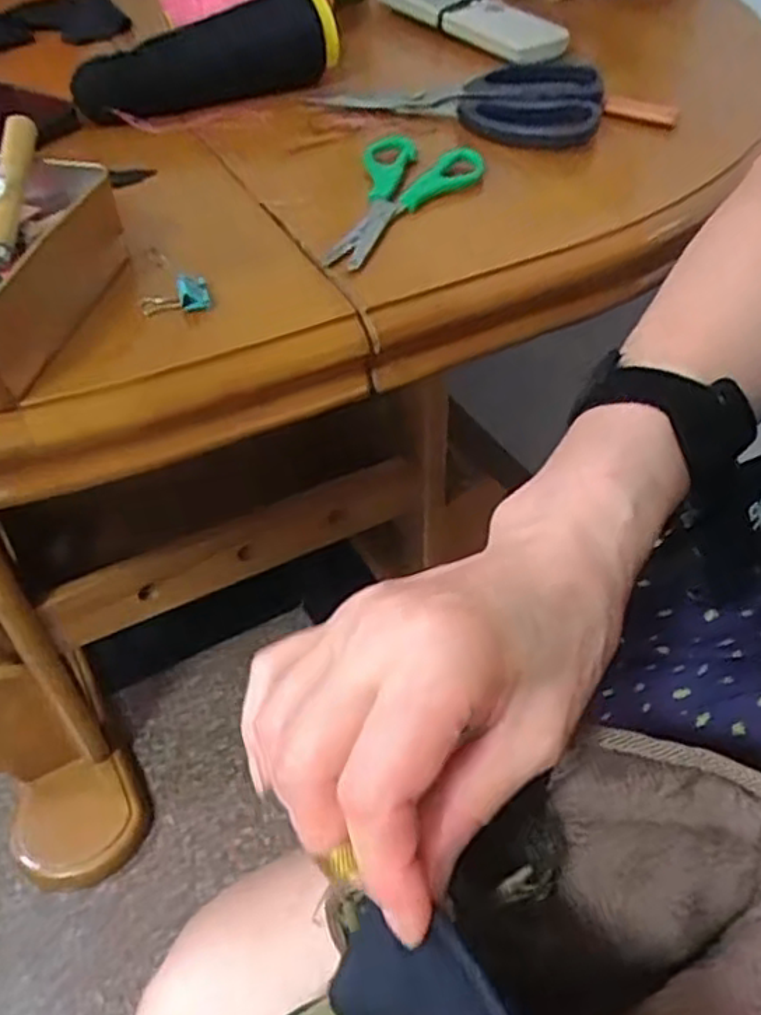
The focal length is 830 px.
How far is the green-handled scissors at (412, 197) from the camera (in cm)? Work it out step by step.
Edges: (324, 264), (479, 152)
Actual size parallel to the image plane ≈ 9.5 cm
Apparent size = √((479 - 324)² + (264 - 152)²) = 191 px
Distance from the camera = focal length · actual size / apparent size = 830 · 9.5 / 191 = 41.3 cm
